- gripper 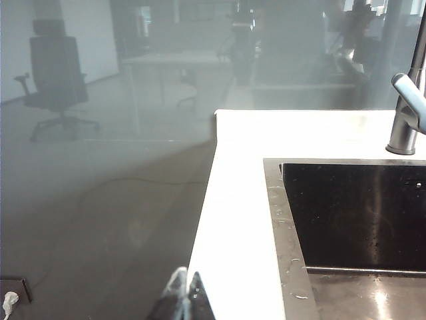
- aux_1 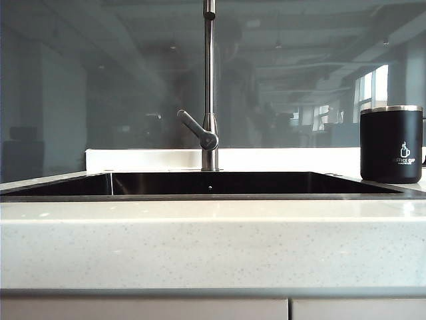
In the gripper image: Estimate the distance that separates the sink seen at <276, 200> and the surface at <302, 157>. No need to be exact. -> 176 millimetres
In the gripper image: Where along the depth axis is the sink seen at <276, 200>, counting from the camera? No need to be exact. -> 391 millimetres
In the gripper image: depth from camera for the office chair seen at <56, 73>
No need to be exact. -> 627 millimetres
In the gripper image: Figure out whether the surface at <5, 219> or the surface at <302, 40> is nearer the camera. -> the surface at <302, 40>
